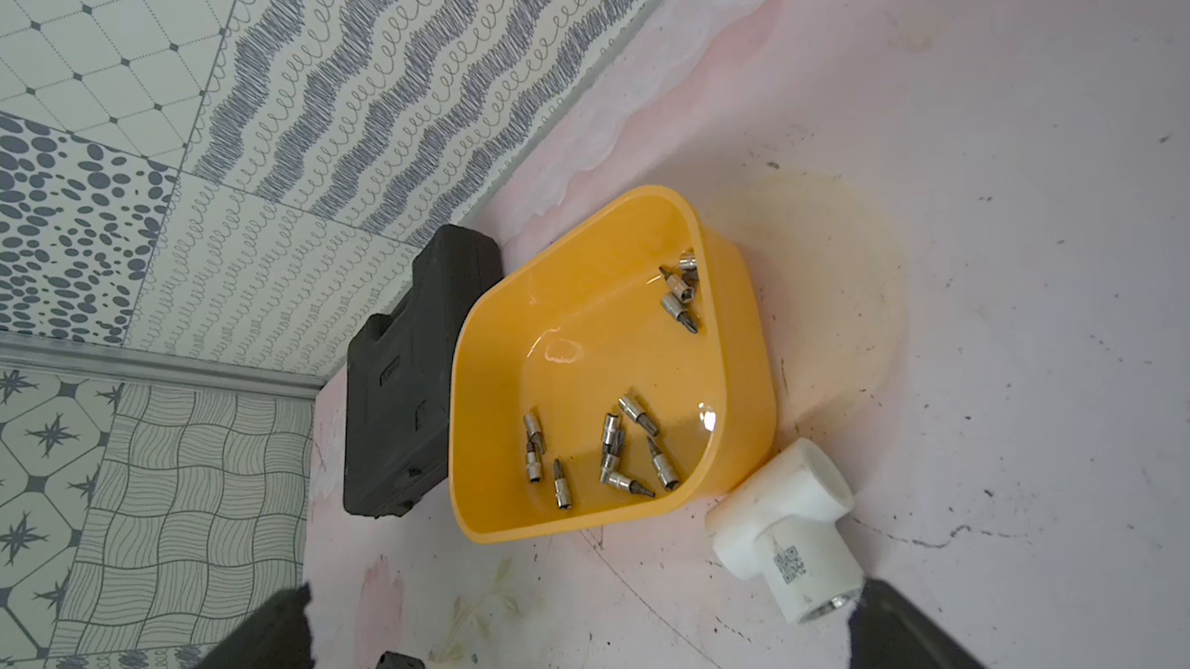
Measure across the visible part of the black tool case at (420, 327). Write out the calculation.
Actual size ≈ 27.0 cm
Endpoints: (367, 516), (449, 225)
Apparent size = √((449 − 367)² + (516 − 225)²) = 302 px
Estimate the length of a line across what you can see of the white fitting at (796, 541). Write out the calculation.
Actual size ≈ 5.7 cm
Endpoints: (750, 579), (852, 497)
Apparent size = √((852 − 750)² + (579 − 497)²) = 131 px
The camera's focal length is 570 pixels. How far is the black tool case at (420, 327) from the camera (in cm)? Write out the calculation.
Distance from the camera = focal length × actual size / apparent size = 570 × 27.0 / 302 = 51.0 cm
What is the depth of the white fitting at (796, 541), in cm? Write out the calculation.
Distance from the camera = focal length × actual size / apparent size = 570 × 5.7 / 131 = 24.8 cm
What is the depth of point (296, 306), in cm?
77.4
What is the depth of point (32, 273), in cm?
64.5
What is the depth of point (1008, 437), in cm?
22.2
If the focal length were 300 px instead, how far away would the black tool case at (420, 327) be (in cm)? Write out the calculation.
Distance from the camera = focal length × actual size / apparent size = 300 × 27.0 / 302 = 26.8 cm
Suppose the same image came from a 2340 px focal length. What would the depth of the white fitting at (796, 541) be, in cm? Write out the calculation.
Distance from the camera = focal length × actual size / apparent size = 2340 × 5.7 / 131 = 101.8 cm
